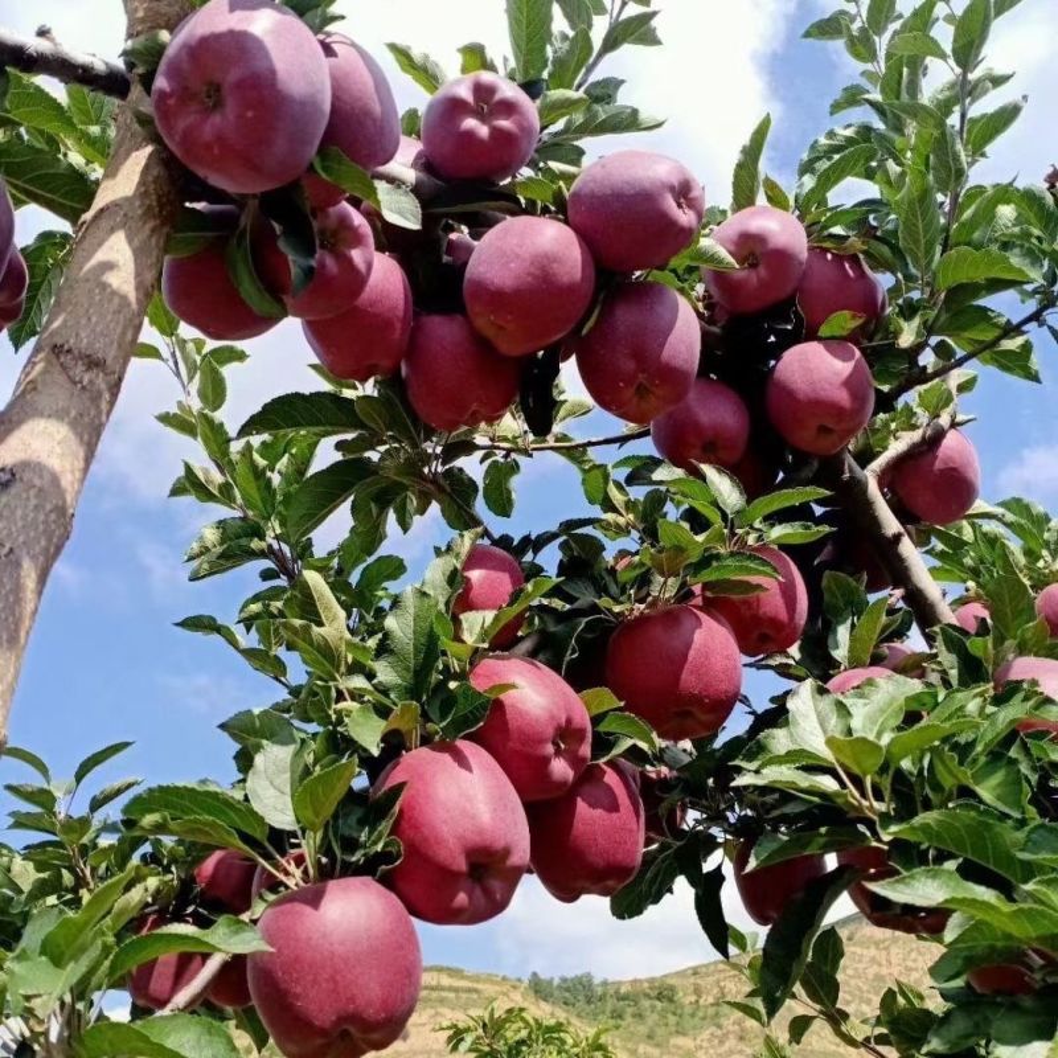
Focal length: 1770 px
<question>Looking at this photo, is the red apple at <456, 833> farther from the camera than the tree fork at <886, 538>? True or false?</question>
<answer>False.</answer>
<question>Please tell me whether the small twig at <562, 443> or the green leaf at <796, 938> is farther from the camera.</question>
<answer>small twig</answer>
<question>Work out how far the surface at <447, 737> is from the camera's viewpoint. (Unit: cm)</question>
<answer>83.8</answer>
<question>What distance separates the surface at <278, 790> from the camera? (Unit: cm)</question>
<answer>82.4</answer>
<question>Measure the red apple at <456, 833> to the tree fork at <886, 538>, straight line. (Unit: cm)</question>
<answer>38.3</answer>
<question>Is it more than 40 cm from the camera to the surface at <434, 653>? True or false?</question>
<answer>True.</answer>
